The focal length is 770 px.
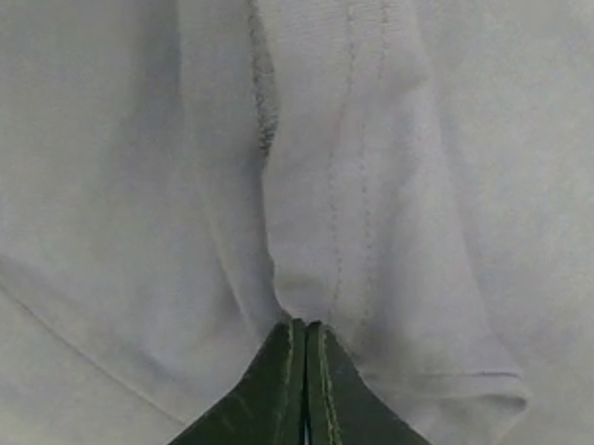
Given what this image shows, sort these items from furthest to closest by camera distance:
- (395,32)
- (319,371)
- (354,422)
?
(395,32) > (319,371) > (354,422)

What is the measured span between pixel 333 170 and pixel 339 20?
0.094 ft

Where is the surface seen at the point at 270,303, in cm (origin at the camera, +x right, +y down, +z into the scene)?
(-0.5, 1.7, 15.8)

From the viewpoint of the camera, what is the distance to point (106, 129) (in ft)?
0.523

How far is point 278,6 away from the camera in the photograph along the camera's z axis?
0.487 feet

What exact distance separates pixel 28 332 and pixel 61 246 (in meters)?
0.020

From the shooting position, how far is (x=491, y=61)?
0.499 ft

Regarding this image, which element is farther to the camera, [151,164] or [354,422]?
[151,164]

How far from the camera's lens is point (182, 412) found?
163mm

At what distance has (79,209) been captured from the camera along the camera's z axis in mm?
161

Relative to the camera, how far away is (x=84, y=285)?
0.162 metres

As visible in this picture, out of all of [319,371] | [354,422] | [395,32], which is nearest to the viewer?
[354,422]

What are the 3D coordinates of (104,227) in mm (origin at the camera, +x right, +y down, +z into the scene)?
(-40, 1, 161)

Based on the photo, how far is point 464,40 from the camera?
15.3 cm

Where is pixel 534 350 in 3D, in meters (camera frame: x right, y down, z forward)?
(0.049, 0.026, 0.156)

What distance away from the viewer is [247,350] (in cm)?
16.2

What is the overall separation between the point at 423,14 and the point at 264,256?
0.058 meters

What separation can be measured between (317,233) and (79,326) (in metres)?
0.055

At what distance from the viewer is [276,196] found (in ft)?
0.503

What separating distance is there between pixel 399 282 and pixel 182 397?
0.172ft

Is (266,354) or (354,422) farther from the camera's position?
(266,354)

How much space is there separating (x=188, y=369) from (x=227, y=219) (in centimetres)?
3.3
